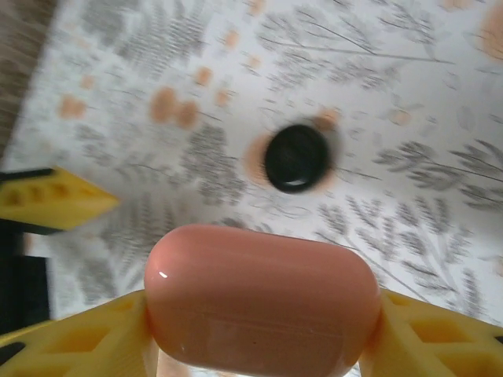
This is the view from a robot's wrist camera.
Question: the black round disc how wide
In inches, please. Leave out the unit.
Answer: 1.8

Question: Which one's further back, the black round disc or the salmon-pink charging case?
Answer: black round disc

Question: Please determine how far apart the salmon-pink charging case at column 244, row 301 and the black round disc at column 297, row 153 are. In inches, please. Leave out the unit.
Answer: 5.7

